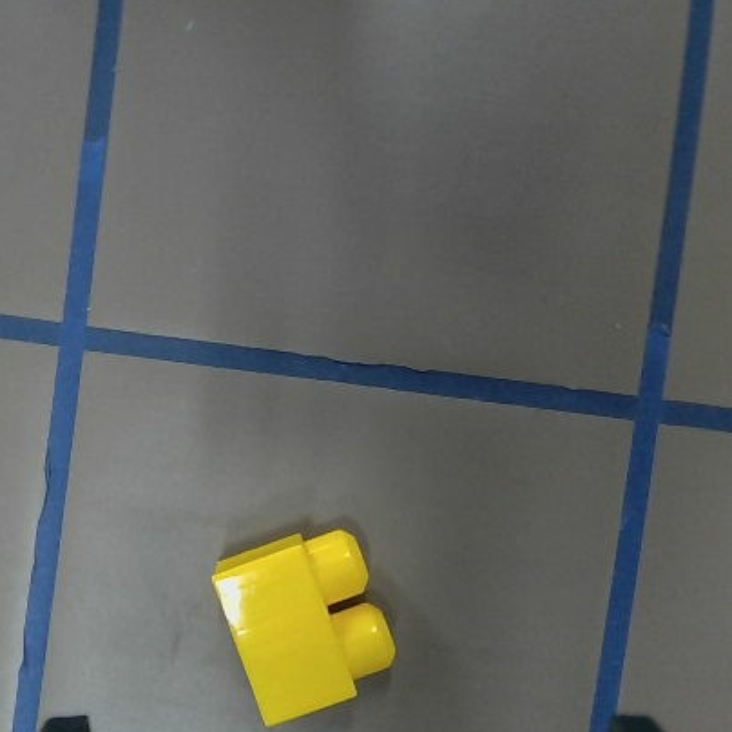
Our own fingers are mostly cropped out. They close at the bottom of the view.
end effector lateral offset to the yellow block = 0.8 cm to the left.
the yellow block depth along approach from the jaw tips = 15.4 cm.
